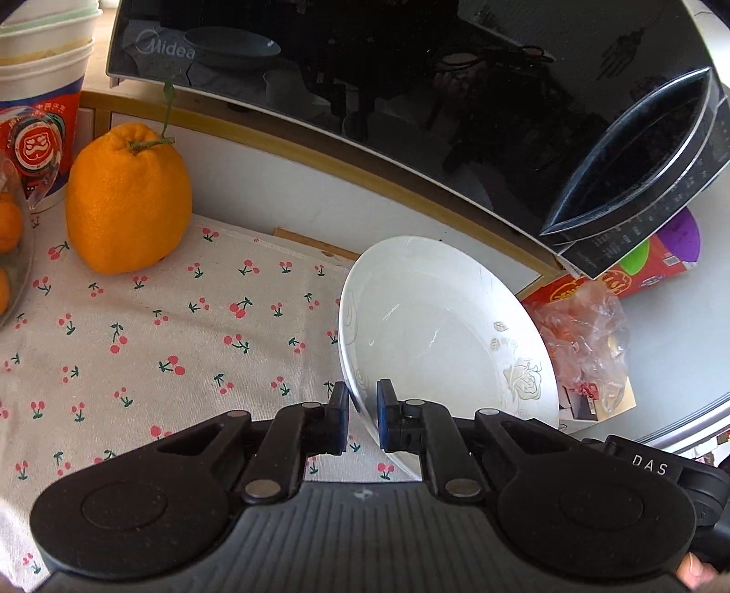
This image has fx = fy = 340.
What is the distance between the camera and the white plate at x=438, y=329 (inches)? 7.5 in
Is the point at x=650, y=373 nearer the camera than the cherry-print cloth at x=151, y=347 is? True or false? False
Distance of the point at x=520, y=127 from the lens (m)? 0.157 m
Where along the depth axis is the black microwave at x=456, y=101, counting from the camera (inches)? 5.7 in
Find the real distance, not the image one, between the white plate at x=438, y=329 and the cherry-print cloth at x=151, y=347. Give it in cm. 16.3 cm
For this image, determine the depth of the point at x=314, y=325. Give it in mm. 225 mm
